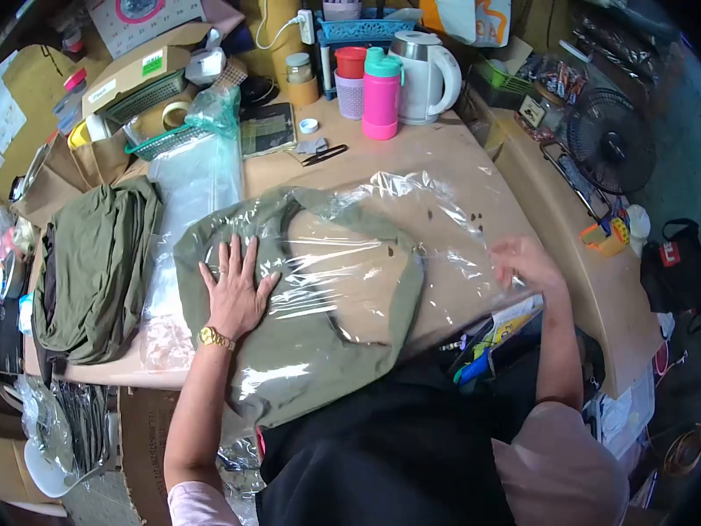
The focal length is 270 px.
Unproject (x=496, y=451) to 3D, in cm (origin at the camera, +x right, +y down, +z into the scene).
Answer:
(15.8, 19.8, 20.3)

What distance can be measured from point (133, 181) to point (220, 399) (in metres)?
0.522

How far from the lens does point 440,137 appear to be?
550mm

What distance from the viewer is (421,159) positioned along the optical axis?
50.6 cm

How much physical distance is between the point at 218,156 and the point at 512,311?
68.5cm

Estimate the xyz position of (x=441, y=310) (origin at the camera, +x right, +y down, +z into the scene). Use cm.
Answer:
(14.0, 7.2, 39.5)

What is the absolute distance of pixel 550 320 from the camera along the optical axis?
0.305 m

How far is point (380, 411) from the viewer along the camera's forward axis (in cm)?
35.7

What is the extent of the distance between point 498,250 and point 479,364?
0.708ft

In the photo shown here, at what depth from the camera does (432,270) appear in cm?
41.9

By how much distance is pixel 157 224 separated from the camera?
42.8 cm

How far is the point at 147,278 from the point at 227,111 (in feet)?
1.266

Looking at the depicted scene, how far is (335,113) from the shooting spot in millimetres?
600

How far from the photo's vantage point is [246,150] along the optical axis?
1.712ft

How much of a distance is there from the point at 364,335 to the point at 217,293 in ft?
0.745

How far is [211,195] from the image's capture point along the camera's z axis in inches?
18.75

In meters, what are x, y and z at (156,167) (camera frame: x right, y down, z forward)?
(-0.489, -0.247, 0.521)
